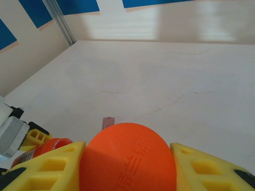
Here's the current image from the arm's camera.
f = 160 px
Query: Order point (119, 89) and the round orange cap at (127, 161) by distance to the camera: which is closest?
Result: the round orange cap at (127, 161)
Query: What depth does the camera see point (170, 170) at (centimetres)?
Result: roughly 7.7 centimetres
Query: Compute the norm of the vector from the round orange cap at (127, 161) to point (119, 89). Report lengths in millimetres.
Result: roughly 383 millimetres
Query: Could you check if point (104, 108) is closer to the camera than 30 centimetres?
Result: nope
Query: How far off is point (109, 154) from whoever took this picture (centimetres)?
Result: roughly 7.9 centimetres
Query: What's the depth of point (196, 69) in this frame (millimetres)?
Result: roughly 431 millimetres
